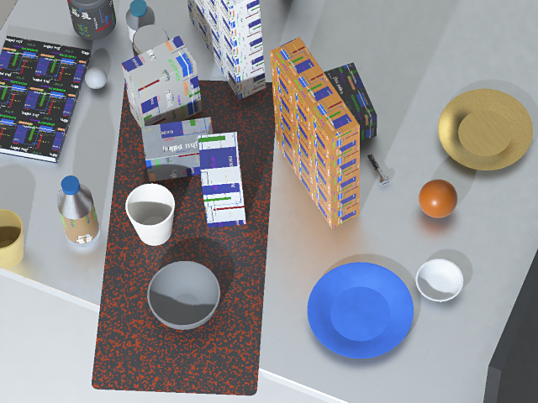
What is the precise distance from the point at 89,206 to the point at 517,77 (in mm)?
807

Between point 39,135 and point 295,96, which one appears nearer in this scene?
point 295,96

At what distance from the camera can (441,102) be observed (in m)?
3.572

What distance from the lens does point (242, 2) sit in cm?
333.4

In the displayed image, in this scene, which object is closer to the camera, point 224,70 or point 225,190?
point 225,190

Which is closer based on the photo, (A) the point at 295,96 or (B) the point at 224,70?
(A) the point at 295,96

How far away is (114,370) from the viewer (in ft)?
10.997

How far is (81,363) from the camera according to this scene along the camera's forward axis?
406.3cm

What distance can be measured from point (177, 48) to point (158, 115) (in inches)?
5.31

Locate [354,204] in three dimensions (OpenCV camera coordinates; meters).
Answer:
(0.145, 0.005, 3.429)

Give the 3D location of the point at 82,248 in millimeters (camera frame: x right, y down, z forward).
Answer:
(-319, 80, 3464)

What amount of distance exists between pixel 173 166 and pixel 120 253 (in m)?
0.177

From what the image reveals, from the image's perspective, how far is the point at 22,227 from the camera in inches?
133.24

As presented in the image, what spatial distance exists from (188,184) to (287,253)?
8.64 inches

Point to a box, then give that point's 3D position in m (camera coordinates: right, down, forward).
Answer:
(316, 132), at (0.076, -0.111, 3.245)

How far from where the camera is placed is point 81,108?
3.596 metres

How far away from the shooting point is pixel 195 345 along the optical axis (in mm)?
3368

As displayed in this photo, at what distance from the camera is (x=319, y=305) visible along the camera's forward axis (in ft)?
11.095
